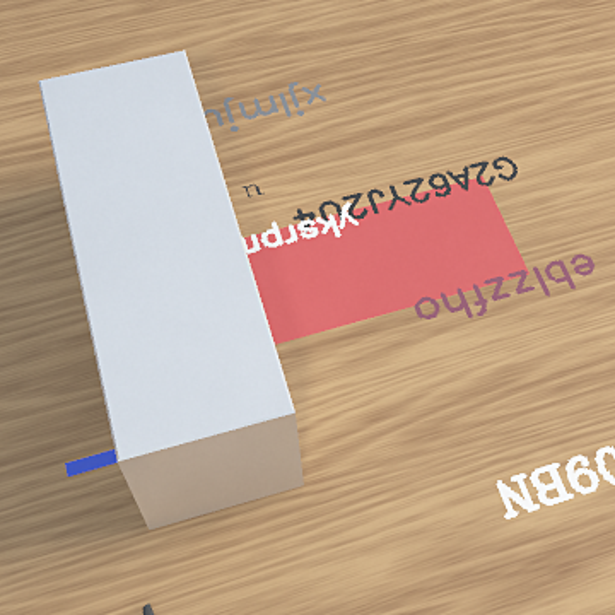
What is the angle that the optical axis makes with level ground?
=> About 58°.
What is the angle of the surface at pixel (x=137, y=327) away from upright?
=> About 90°.
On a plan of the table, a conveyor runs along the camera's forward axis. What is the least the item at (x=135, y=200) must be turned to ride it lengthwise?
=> About 12°.
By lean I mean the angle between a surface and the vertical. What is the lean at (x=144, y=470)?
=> About 0°.
